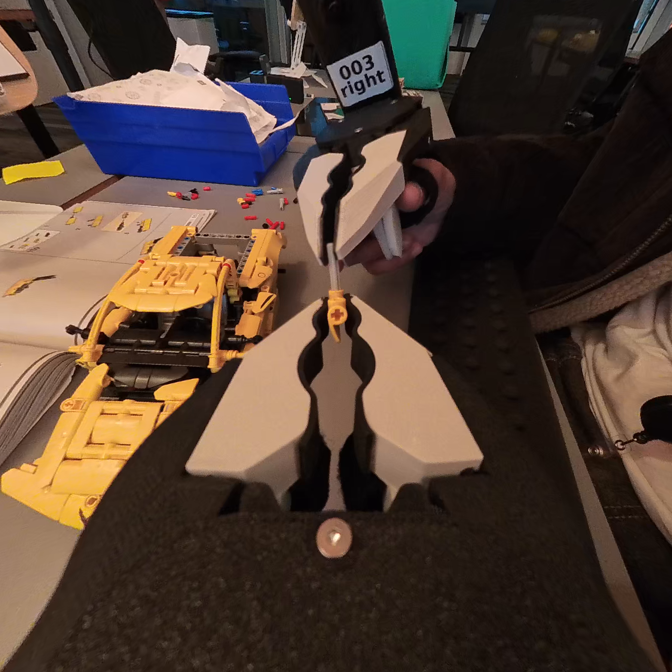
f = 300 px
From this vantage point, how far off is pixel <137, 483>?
6.3 centimeters
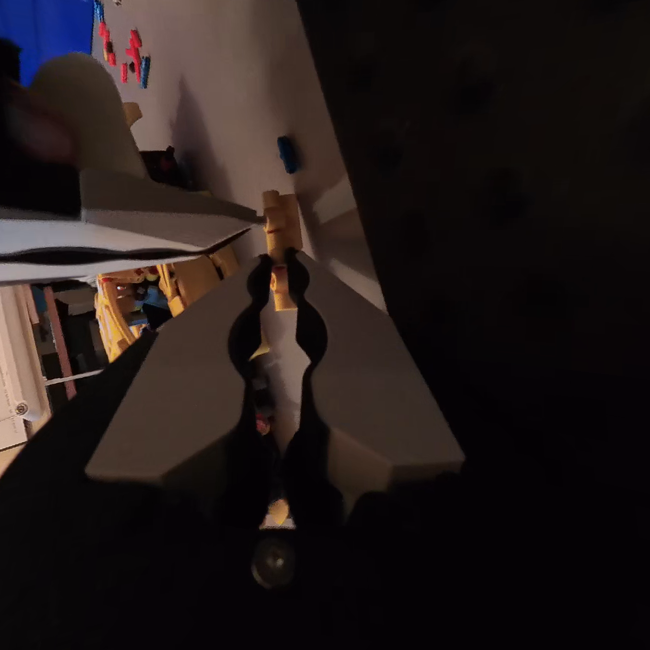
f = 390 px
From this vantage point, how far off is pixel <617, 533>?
7.4 centimeters
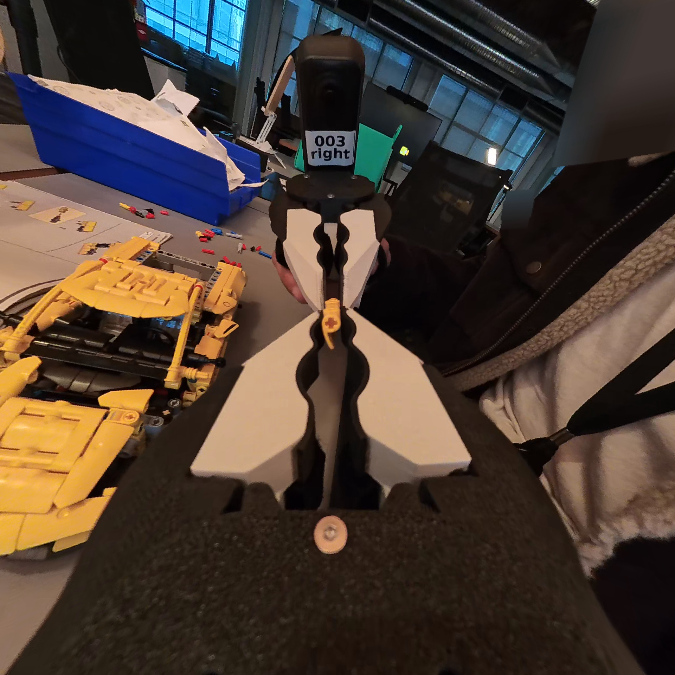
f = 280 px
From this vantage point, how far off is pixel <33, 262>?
24.6 centimeters
